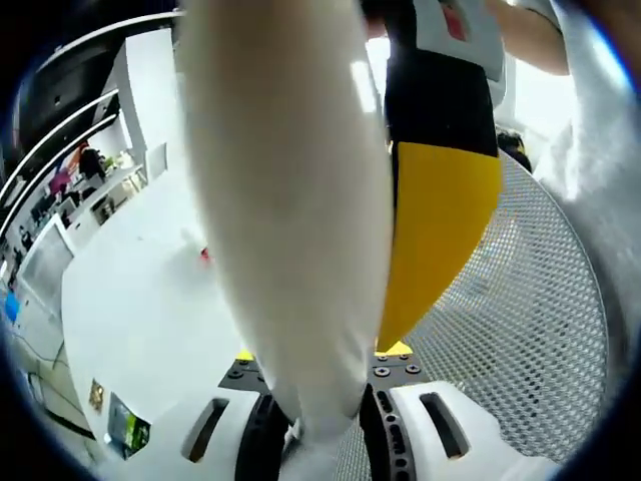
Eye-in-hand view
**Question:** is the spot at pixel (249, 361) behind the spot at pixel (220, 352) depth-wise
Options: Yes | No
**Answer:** No

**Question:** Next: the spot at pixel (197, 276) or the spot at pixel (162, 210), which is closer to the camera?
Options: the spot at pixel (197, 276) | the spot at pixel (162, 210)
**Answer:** the spot at pixel (197, 276)

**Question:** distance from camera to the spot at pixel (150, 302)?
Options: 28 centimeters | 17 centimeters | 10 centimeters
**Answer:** 28 centimeters

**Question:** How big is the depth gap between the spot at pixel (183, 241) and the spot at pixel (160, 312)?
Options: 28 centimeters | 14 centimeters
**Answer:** 14 centimeters

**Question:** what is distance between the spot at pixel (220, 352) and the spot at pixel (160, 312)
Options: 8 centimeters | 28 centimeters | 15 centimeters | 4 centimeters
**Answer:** 15 centimeters

